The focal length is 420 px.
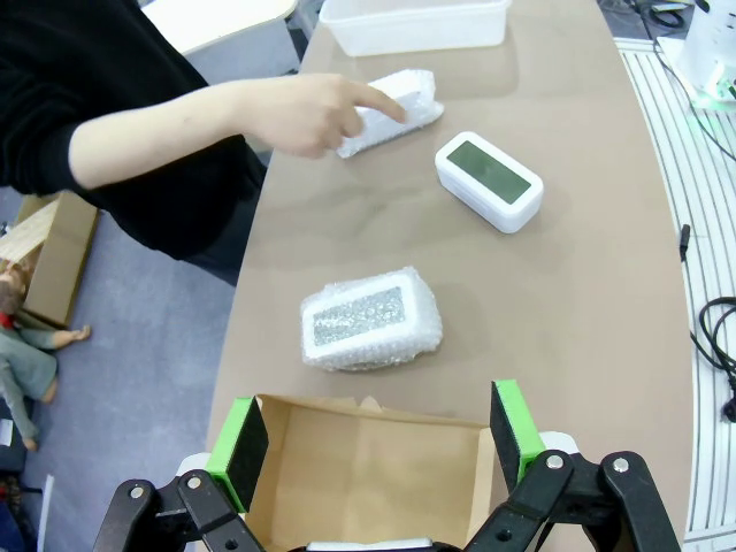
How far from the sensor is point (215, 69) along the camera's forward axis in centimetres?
238.4

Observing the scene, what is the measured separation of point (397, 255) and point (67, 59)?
0.524 m

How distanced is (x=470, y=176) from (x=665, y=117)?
1.698ft

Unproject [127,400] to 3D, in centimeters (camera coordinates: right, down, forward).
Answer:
(-119.1, 57.1, 172.9)

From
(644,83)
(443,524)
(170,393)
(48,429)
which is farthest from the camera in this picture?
(48,429)

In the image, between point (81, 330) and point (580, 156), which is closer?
point (580, 156)

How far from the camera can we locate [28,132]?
37.1 cm

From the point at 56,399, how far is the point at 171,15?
2131 mm

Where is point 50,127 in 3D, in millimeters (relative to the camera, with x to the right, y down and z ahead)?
(-413, -199, 393)

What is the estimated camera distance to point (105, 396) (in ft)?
5.838

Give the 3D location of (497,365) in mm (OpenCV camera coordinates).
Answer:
(138, 91, 445)

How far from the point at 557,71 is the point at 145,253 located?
213.7 centimetres

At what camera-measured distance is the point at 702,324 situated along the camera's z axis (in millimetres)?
485

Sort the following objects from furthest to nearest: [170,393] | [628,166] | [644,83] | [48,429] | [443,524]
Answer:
[48,429]
[170,393]
[644,83]
[628,166]
[443,524]

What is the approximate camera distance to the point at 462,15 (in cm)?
55.7

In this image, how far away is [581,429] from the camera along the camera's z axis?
1.287ft

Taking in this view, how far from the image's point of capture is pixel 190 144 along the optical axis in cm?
38.8

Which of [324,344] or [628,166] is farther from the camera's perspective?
[628,166]

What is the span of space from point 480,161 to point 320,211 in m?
0.234

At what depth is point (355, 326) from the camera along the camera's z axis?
0.439 metres

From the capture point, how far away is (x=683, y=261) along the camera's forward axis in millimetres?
537

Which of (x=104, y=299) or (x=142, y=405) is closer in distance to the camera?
(x=142, y=405)

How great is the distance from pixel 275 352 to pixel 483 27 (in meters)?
0.598
